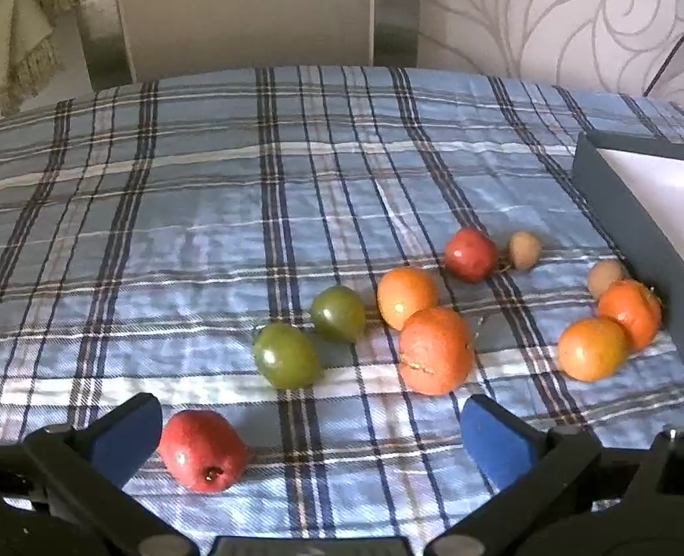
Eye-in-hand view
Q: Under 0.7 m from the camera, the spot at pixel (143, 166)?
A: yes
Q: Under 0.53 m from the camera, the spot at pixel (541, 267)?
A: yes
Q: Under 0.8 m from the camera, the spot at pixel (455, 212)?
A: yes
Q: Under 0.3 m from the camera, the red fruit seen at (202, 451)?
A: yes
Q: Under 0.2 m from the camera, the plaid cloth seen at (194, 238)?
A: no
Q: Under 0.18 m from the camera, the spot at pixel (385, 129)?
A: no
